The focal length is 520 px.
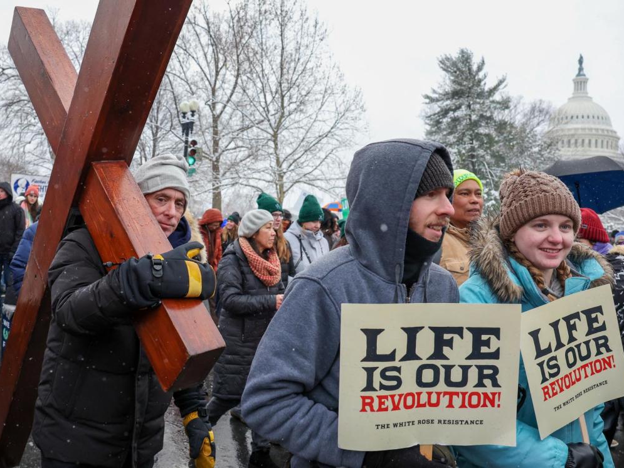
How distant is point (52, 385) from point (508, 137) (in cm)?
2904

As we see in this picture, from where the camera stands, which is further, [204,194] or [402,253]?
[204,194]

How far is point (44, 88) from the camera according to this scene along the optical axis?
2.11 m

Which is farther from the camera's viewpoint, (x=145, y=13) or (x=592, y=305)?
(x=592, y=305)

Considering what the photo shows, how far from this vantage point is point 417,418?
5.00ft

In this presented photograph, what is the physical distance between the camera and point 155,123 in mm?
24277

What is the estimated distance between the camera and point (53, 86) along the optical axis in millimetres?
2053

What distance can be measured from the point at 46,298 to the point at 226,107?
72.3 ft

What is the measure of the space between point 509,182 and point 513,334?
1.02 meters

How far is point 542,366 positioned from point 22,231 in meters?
8.52

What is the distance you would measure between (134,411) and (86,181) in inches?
35.3

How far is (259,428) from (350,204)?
2.53ft

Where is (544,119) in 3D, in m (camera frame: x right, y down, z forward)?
(15.34, -7.57, 34.36)

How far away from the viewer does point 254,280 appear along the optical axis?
15.1 ft

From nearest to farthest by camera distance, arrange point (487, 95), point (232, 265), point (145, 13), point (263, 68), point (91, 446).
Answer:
1. point (145, 13)
2. point (91, 446)
3. point (232, 265)
4. point (263, 68)
5. point (487, 95)

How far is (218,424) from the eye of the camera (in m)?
4.93

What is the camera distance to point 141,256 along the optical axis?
161 cm

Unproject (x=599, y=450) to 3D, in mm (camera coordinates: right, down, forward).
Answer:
(1097, 828, 1987)

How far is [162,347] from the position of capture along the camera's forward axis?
4.96ft

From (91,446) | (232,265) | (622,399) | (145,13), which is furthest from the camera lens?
(232,265)

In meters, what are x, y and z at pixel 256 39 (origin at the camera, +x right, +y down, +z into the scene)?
(-2.28, -8.02, 21.37)

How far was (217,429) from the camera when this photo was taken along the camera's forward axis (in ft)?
15.8

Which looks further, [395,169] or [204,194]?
[204,194]
